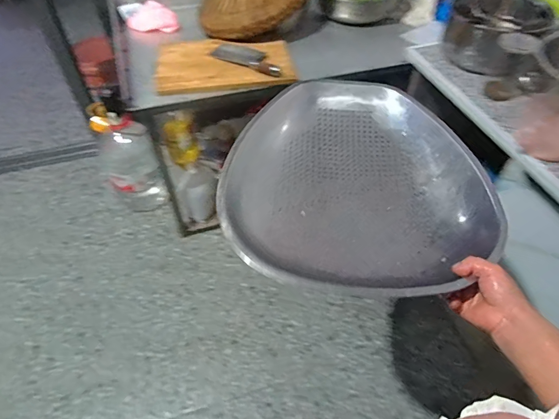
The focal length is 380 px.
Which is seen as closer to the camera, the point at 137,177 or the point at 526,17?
the point at 526,17

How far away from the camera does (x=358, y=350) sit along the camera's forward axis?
1367mm

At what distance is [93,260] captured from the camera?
5.176ft

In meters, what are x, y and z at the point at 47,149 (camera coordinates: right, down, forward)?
(-1.250, -0.324, 2.055)

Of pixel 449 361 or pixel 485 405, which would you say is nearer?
pixel 485 405

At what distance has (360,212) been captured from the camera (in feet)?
2.039

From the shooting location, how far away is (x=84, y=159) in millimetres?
1906

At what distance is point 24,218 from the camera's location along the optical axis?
5.573ft

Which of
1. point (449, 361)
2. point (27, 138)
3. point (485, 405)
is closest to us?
point (485, 405)

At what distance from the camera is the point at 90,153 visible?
191.8 centimetres

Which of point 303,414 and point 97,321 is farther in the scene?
point 97,321

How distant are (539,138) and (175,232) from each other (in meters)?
1.326

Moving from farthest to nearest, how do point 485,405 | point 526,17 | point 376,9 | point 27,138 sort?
point 27,138
point 376,9
point 526,17
point 485,405

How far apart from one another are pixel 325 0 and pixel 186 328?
134.0 centimetres

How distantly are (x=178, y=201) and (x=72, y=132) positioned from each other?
3.386 ft

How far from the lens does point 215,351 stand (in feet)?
4.378

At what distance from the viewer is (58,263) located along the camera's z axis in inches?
61.77

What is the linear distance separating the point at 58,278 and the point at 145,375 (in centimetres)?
57.2

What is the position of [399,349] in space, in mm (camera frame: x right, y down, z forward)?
(431, 501, 1365)

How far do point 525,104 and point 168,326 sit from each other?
4.342ft

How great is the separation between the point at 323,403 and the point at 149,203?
1.115 metres

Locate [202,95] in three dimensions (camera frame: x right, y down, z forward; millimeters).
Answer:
(-240, -356, 1184)

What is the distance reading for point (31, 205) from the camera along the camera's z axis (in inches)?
69.08
